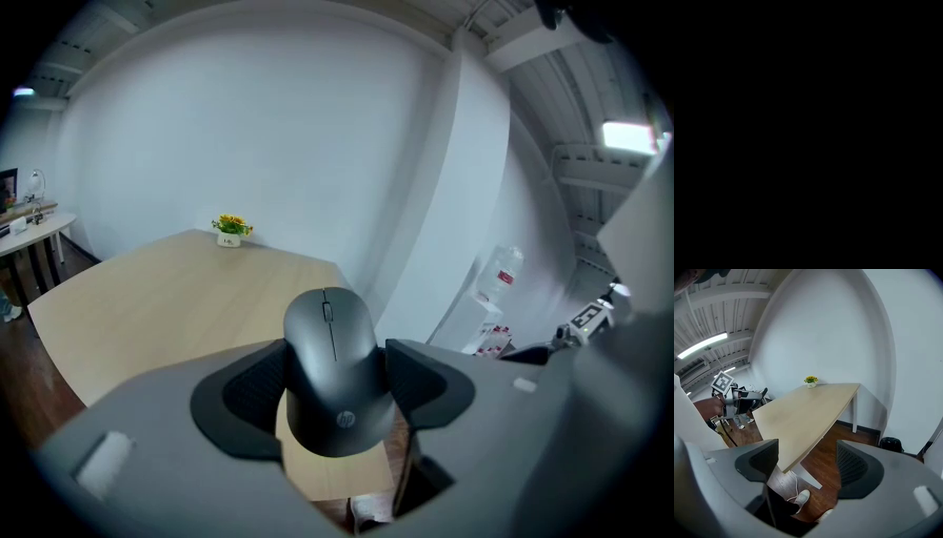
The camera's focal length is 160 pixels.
Estimate how far from the lens the surface at (343, 303) is. Use cm. Round it. Somewhere near 10 cm.
Estimate the real-world distance between the dark grey computer mouse located at (333, 371) and the surface at (417, 331). Use cm. Round it. Around 124 cm, point to point.
20 cm — is the dark grey computer mouse located at (333, 371) closer than that to the camera? Yes or no? Yes.
Checking: how far is the surface at (271, 284) from the surface at (256, 308)? Use cm. Round it. Around 16 cm.
How far away from the viewer does the surface at (256, 308) sit? Use cm. Round it. It's roughly 43 cm from the lens.
Say which is more distant from the camera: the surface at (306, 381) or the surface at (271, 284). The surface at (271, 284) is further.
What distance is there between the surface at (434, 190) and the surface at (394, 351)? Use cm. Round it. ~90 cm
distance from the surface at (306, 381) to the surface at (343, 303)? Use cm. Round it. Estimated: 5 cm.
